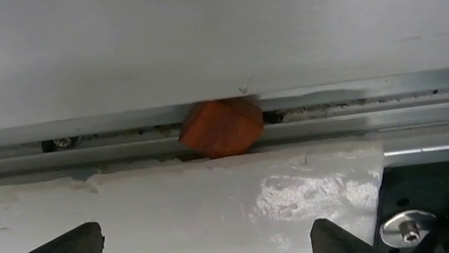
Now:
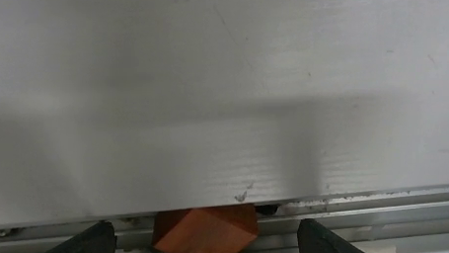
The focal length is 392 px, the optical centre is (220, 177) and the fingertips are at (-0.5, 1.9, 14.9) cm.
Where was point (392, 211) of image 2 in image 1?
[381, 116]
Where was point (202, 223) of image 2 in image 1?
[216, 118]
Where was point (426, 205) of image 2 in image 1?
[413, 108]
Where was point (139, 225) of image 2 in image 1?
[169, 133]
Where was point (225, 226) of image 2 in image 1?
[235, 121]
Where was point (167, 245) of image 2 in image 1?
[190, 140]
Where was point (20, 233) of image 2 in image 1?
[77, 143]
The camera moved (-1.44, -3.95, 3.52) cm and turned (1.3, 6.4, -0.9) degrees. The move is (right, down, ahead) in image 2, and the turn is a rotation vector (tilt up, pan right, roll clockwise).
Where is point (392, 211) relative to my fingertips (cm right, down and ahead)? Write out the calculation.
Same point in image 1: (381, 116)
Lens distortion: small
Corrected for the turn = (381, 116) rotated by (-1.3, -6.4, 0.9) degrees = (332, 129)
Shift in y = 129 − 211 = -82 px
Pixels from centre = 129 − 177 = -48 px
Depth = (focal length × move down − pixels from centre × move ahead) / shift = (392 × (-3.95) − (-48) × 3.52) / (-82) = (-1548.4 − (-168.96)) / (-82) = -1379.44 / (-82) = 16.8 cm
Right of the camera = (x − centre x) × depth / focal length = (392 − 220) × 16.8 / 392 = 7.4 cm
Down from the camera = (y − centre y) × depth / focal length = (211 − 177) × 16.8 / 392 = 1.5 cm
Offset = (right, down, depth) − fingertips = (7.4, 1.5, 16.8) − (-0.5, 1.9, 14.9) = (7.9, -0.4, 1.9) cm
Between the fingers? no
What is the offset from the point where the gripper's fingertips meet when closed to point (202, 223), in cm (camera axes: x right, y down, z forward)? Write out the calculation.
Same point in image 1: (216, 118)
Lens distortion: small
Corrected for the turn = (216, 118) rotated by (-1.3, -6.4, 0.9) degrees = (173, 126)
Shift in y = 126 − 223 = -97 px
Pixels from centre = 126 − 177 = -51 px
Depth = (focal length × move down − pixels from centre × move ahead) / shift = (392 × (-3.95) − (-51) × 3.52) / (-97) = (-1548.4 − (-179.52)) / (-97) = -1368.88 / (-97) = 14.1 cm
Right of the camera = (x − centre x) × depth / focal length = (202 − 220) × 14.1 / 392 = -0.6 cm
Down from the camera = (y − centre y) × depth / focal length = (223 − 177) × 14.1 / 392 = 1.7 cm
Offset = (right, down, depth) − fingertips = (-0.6, 1.7, 14.1) − (-0.5, 1.9, 14.9) = (-0.1, -0.2, -0.8) cm
Between the fingers? yes
